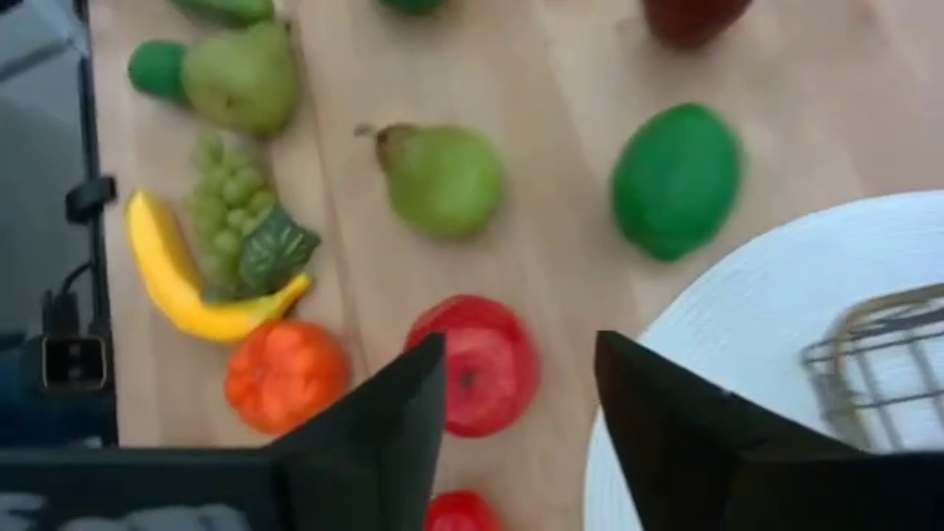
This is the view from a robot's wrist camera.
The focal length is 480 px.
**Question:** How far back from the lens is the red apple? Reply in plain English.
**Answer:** The depth of the red apple is 0.245 metres.

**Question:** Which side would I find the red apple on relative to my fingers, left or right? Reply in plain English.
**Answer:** The red apple is positioned to the gripper's left.

